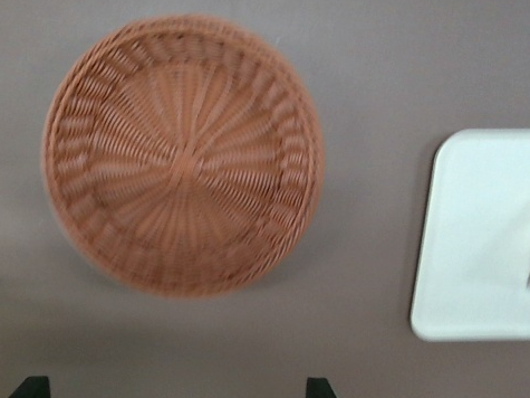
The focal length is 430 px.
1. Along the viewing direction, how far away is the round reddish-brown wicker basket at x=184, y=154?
Roughly 49.2 cm from the viewpoint.
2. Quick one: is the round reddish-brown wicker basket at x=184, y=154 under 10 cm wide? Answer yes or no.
No
